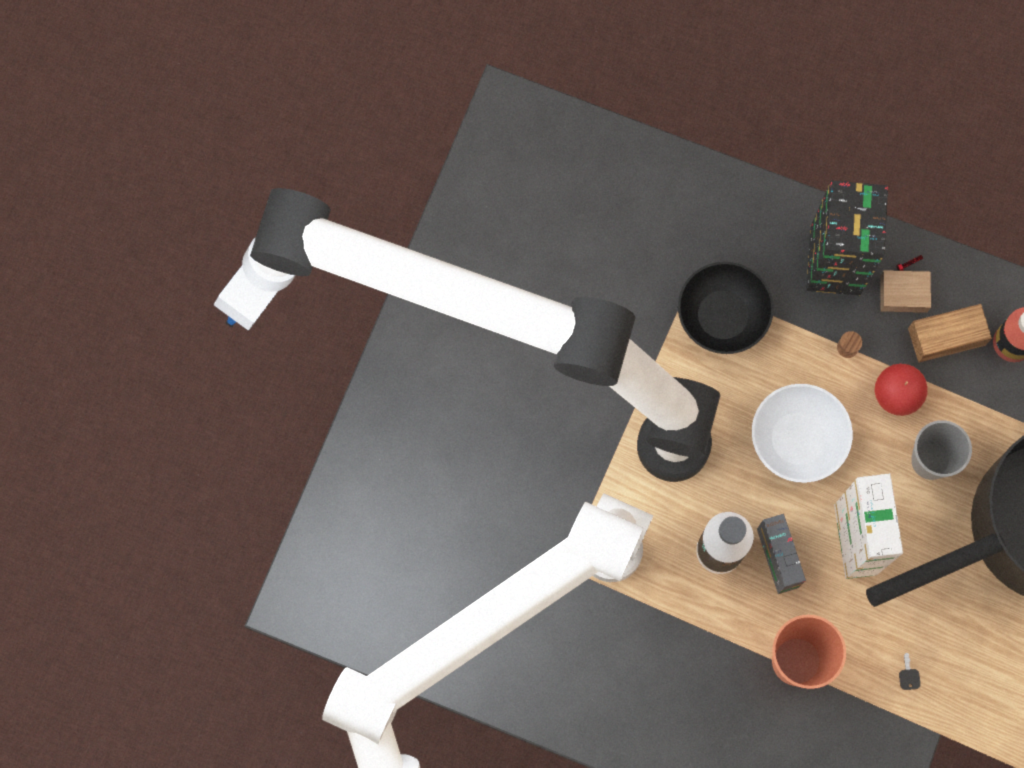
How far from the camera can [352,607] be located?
8.173ft

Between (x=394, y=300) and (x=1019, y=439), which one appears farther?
(x=394, y=300)

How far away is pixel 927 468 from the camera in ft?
8.03

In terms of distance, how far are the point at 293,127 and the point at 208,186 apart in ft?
0.56

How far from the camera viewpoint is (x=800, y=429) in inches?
99.69

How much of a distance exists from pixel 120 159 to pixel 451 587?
1253 mm

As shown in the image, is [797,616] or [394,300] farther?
[394,300]

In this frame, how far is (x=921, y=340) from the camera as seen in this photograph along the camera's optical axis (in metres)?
2.52

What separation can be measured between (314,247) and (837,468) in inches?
27.72

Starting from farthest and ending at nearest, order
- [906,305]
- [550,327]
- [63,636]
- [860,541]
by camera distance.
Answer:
[63,636]
[906,305]
[860,541]
[550,327]

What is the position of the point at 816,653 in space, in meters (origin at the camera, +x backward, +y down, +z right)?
(-2.471, 0.316, 0.358)

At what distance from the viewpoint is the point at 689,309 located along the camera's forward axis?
100.67 inches

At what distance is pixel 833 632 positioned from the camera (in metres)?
2.38

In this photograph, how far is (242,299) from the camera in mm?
2300

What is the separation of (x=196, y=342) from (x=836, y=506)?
1258 millimetres

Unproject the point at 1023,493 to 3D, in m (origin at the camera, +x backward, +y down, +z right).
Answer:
(-2.514, 0.131, 0.611)

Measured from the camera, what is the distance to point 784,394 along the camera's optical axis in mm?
2521

